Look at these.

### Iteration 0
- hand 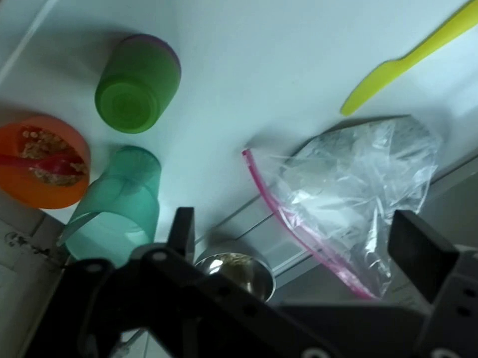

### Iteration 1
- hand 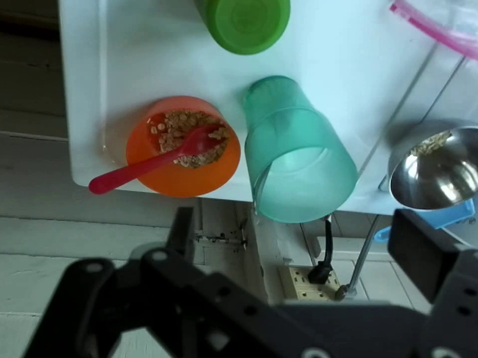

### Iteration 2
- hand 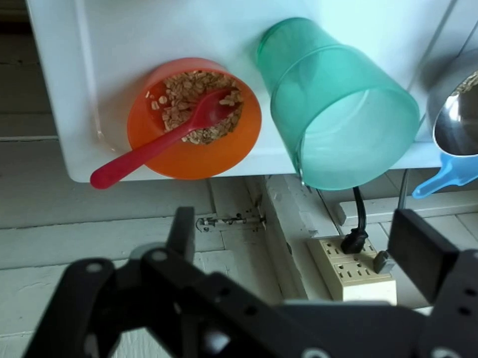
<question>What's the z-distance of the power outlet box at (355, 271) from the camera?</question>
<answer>50.4 cm</answer>
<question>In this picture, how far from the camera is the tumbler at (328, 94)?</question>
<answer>22.4 cm</answer>
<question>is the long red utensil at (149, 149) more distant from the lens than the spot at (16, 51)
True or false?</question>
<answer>False</answer>
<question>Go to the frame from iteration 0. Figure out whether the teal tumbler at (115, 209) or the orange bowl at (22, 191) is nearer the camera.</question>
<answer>The teal tumbler</answer>
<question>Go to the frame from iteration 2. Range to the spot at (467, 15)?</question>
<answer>35.4 cm</answer>
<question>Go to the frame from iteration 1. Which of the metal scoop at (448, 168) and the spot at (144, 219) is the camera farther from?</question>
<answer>The spot at (144, 219)</answer>
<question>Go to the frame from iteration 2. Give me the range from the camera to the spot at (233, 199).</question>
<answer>69.6 cm</answer>
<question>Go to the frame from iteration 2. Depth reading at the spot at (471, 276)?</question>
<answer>10.3 cm</answer>
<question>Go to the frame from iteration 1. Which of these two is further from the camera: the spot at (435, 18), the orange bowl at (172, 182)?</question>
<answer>The orange bowl at (172, 182)</answer>
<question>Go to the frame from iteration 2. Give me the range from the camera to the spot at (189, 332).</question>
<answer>9.6 cm</answer>
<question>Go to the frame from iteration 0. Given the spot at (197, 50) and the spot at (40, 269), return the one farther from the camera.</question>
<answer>The spot at (40, 269)</answer>
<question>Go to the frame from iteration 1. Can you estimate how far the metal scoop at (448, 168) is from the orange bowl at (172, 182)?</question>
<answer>31.7 cm</answer>
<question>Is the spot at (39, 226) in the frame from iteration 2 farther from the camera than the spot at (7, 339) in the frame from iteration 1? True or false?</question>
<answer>True</answer>
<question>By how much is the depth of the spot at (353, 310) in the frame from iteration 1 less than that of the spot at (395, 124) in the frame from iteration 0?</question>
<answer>33.2 cm</answer>
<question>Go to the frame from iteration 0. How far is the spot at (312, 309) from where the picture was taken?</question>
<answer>9.5 cm</answer>
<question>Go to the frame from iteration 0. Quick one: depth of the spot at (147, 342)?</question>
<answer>72.6 cm</answer>
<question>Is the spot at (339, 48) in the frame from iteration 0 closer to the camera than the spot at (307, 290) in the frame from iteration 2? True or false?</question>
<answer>True</answer>
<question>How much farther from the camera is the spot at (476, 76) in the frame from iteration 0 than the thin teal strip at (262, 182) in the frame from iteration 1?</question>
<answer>11.2 cm</answer>
